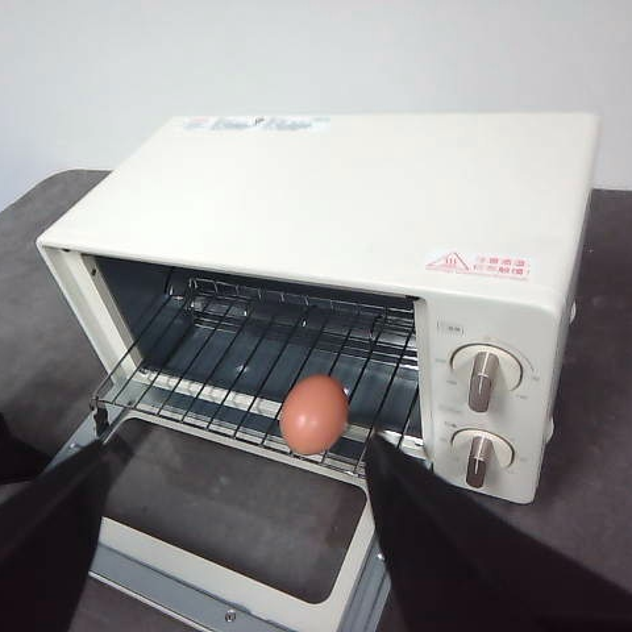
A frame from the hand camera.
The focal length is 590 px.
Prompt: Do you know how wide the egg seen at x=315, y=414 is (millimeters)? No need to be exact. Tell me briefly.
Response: Just about 45 mm.

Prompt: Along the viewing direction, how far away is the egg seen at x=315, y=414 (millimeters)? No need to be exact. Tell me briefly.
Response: Its depth is about 393 mm.

